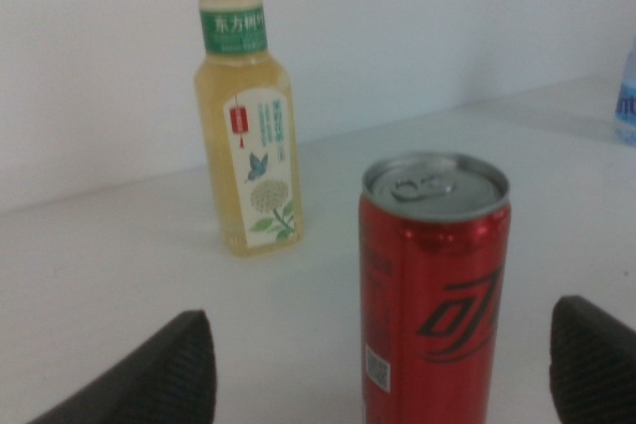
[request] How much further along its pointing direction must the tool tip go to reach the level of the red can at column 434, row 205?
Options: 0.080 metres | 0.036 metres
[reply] 0.080 metres
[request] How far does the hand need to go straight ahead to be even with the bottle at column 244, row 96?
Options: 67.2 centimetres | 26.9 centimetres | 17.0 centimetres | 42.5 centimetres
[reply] 26.9 centimetres
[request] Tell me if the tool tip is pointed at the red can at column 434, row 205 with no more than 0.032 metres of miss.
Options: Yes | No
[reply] Yes
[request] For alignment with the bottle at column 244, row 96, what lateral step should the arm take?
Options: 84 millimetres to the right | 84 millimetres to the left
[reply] 84 millimetres to the left
